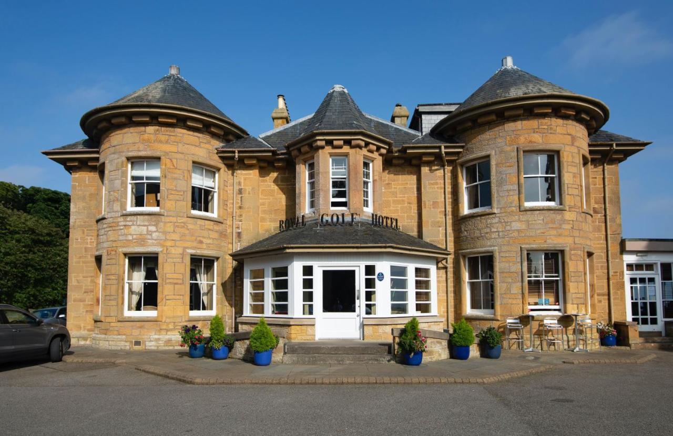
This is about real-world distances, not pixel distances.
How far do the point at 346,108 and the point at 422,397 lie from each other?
455 inches

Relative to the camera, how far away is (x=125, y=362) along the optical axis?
43.7ft

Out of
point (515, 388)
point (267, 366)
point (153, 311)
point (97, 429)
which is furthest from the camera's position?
point (153, 311)

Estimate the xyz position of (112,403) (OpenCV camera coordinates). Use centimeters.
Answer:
(-389, 321, 875)

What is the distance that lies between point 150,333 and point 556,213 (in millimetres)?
13091

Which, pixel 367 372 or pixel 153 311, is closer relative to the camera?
pixel 367 372

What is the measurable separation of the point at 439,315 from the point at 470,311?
1.03 m

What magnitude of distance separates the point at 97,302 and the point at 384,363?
10.2m

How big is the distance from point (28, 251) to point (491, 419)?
33596 mm

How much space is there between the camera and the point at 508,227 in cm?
1580

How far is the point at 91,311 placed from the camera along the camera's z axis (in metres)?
17.3

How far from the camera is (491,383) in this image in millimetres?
10445

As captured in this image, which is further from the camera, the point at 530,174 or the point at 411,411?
the point at 530,174

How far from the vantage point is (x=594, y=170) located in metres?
17.9

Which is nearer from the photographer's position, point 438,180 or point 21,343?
point 21,343

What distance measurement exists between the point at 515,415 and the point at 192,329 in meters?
9.12

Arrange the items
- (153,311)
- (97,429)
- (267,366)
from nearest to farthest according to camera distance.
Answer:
1. (97,429)
2. (267,366)
3. (153,311)

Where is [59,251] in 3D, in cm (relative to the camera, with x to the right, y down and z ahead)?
(-1871, 223, 3406)

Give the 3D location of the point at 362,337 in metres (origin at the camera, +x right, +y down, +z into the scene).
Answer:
(0.73, 3.42, 14.45)

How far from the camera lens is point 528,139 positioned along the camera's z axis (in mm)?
15914

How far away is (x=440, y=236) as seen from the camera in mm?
17438

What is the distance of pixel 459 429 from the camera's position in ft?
22.7

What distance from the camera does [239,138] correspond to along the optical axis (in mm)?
18641
